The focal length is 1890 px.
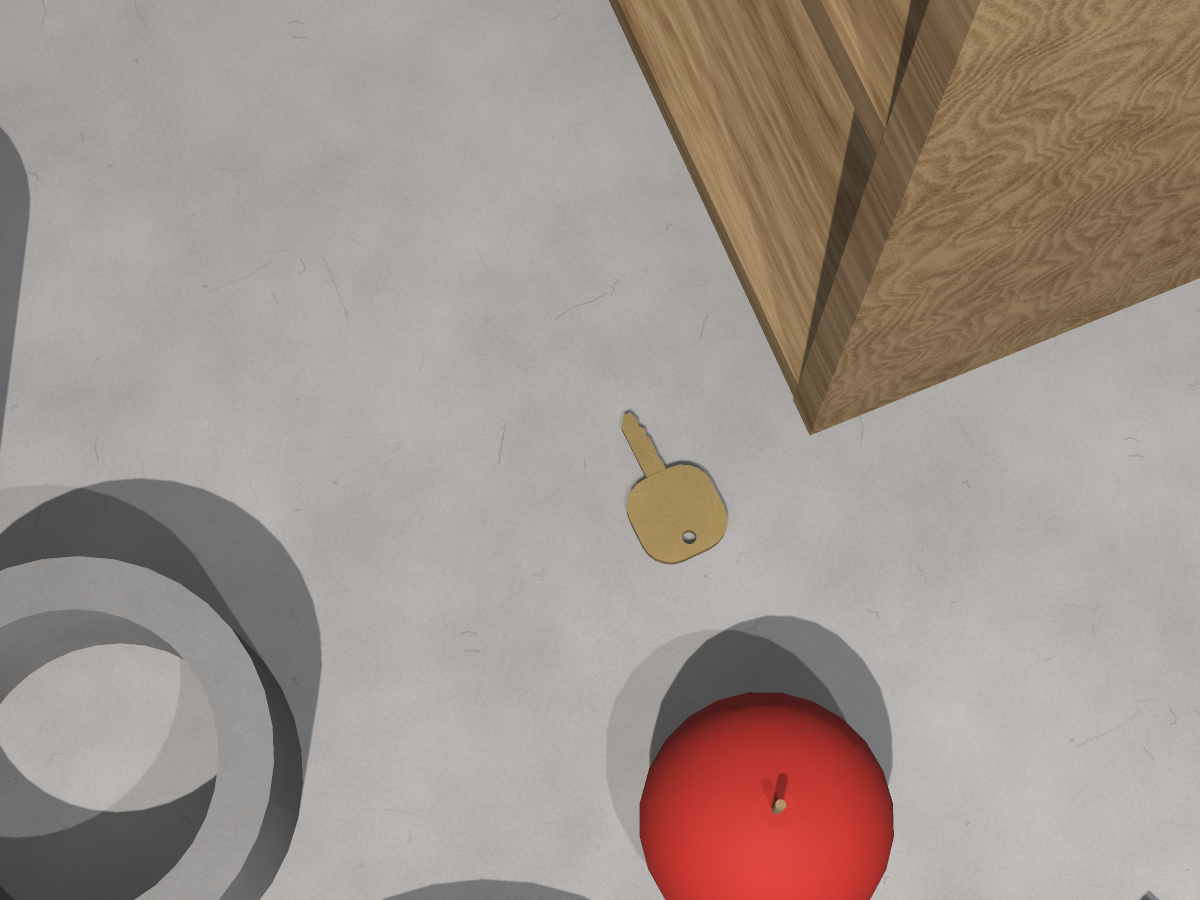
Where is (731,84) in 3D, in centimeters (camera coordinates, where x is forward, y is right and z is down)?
(55.0, 3.8, -10.7)

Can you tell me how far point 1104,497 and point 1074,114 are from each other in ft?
0.607

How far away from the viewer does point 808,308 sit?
531 mm

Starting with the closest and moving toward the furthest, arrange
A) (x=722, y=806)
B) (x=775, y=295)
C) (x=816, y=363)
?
1. (x=722, y=806)
2. (x=816, y=363)
3. (x=775, y=295)

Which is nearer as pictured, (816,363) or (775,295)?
(816,363)

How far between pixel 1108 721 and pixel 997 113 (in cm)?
22.0

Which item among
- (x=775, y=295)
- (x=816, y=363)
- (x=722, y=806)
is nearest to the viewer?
(x=722, y=806)

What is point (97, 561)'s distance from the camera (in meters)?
0.473

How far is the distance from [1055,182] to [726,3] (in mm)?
181

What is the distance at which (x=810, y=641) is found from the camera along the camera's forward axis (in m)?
0.517

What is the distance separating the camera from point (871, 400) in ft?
1.717

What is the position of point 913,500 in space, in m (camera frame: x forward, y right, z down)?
(0.528, 0.088, 0.014)

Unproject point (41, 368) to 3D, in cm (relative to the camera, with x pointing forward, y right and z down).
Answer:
(53.7, -15.9, -2.3)

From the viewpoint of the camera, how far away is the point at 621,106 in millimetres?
561

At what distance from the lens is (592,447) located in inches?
20.93

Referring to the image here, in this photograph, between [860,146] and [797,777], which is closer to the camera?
[797,777]

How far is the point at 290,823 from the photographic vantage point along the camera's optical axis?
493mm

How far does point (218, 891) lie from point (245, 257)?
7.40 inches

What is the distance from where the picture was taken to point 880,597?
52.0cm

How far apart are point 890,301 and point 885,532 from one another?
10.5 centimetres

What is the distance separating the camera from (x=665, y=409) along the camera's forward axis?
53.5cm

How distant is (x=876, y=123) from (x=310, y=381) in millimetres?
218
